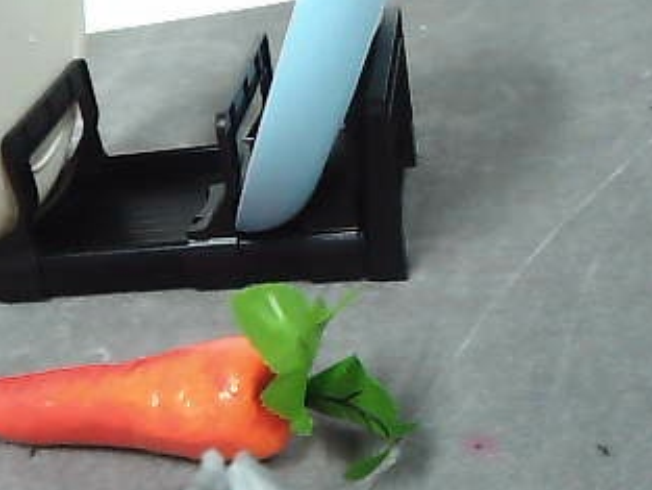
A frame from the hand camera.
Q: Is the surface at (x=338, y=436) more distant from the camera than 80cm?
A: no
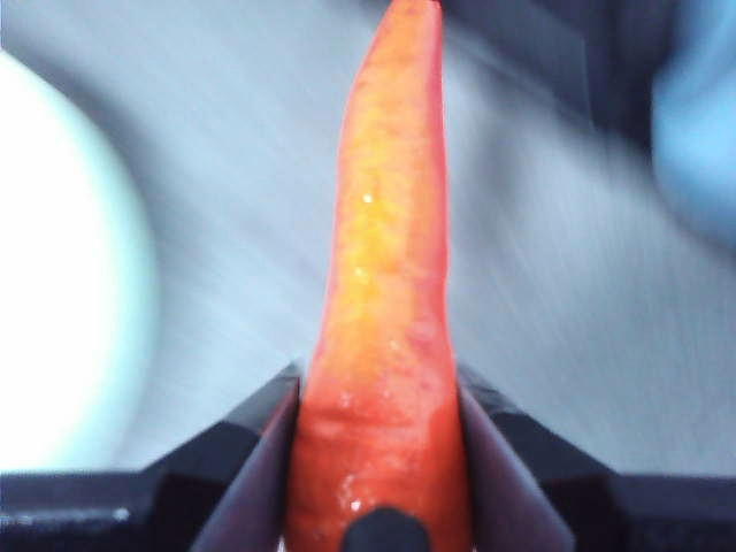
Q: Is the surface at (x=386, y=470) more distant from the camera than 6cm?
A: yes
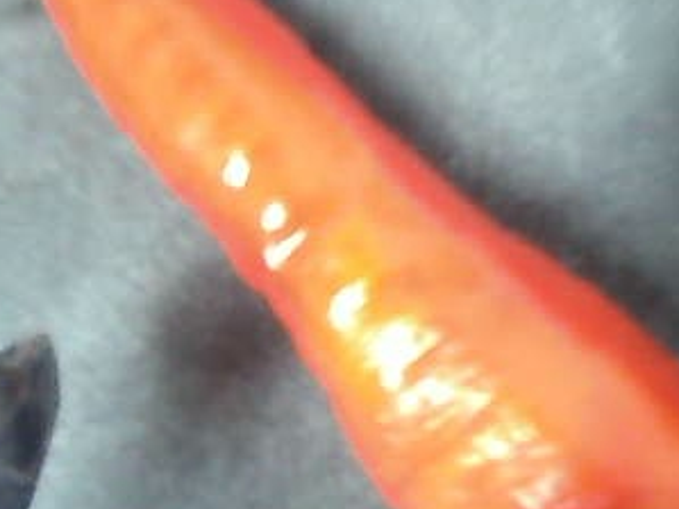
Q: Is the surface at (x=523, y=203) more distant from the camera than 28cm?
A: no
